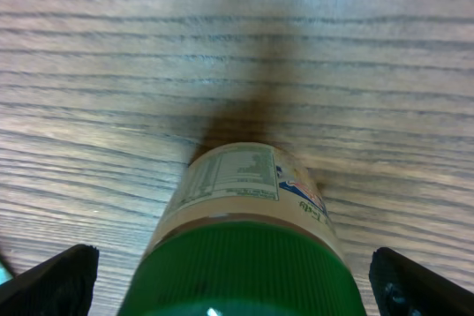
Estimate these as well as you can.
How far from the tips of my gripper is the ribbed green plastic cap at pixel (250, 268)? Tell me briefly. roughly 1.4 inches
